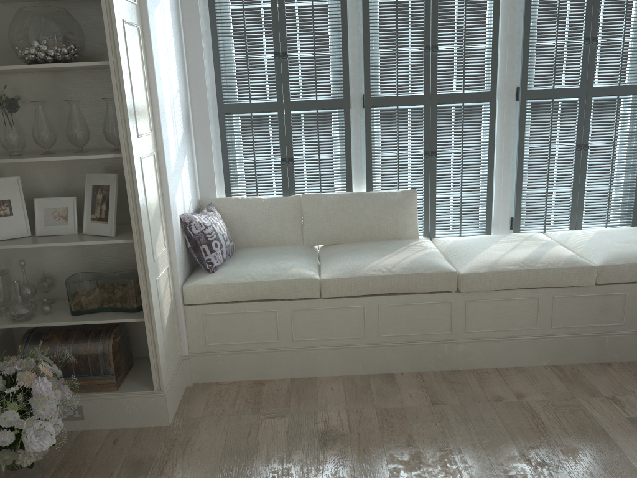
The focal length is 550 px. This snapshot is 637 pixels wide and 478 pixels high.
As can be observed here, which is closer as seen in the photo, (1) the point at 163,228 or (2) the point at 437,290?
(1) the point at 163,228

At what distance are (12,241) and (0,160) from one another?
1.35 ft

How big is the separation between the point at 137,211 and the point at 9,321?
0.93m

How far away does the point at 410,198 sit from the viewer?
12.1 ft

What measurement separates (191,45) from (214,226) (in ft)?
3.86

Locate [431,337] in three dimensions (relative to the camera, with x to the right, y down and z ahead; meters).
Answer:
(0.66, 0.58, 3.22)

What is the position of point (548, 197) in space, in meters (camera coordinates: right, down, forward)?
(1.58, -0.28, 3.78)

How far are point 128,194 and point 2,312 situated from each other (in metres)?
1.02

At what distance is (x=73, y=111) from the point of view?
8.65ft

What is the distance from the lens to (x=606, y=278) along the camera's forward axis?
3130mm

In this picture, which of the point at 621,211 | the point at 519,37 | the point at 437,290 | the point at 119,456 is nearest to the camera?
the point at 119,456

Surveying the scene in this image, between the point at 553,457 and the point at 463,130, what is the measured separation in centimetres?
207

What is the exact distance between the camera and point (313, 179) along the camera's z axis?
3728mm

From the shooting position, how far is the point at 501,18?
11.6 ft

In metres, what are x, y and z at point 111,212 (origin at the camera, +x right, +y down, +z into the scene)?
(-1.02, -0.13, 2.71)

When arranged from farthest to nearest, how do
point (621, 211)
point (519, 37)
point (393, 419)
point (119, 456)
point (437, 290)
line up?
point (621, 211), point (519, 37), point (437, 290), point (393, 419), point (119, 456)

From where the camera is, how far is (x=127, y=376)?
2.96 m

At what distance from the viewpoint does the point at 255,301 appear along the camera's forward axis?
124 inches

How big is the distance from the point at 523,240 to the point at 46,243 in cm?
275

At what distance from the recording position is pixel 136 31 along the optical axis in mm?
2632

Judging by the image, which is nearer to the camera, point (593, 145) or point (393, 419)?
point (393, 419)

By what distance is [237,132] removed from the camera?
3628mm

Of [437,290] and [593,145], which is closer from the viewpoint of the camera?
[437,290]
